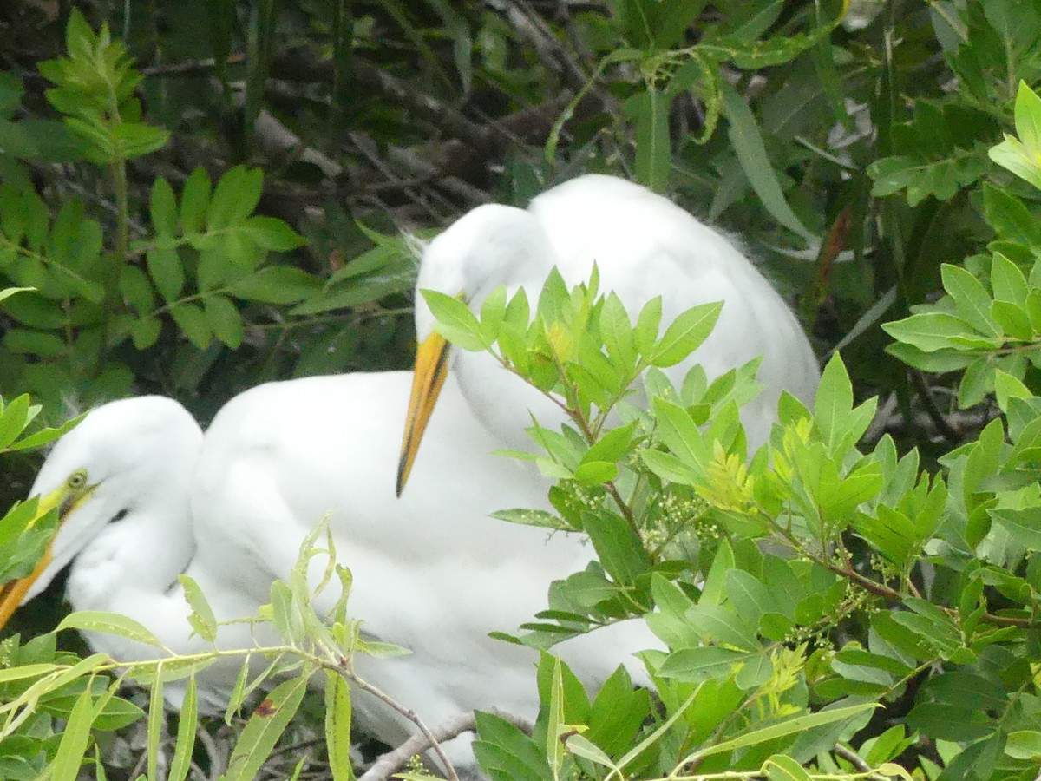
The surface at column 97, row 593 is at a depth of 123.3 cm.
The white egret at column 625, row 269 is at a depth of 117.8 cm.
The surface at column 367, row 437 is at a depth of 121.1 cm.
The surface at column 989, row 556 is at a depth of 78.4 cm.
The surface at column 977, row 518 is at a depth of 77.6 cm.
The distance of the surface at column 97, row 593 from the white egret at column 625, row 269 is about 36.9 cm.
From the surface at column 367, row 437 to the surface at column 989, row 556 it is 50.5 cm.
